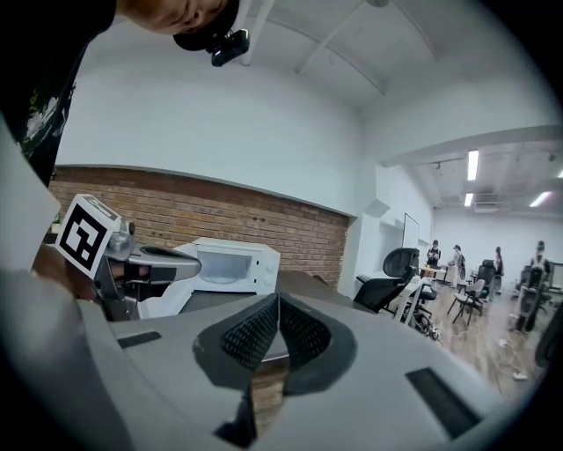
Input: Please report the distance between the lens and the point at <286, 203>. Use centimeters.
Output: Its depth is about 119 cm.
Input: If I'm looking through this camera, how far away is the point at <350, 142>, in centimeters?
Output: 134 cm from the camera.
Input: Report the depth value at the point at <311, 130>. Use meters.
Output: It's 1.12 m away.
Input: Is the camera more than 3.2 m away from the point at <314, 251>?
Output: no
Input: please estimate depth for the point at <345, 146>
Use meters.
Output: Somewhere near 1.30 m.
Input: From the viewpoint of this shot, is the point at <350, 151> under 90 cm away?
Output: no
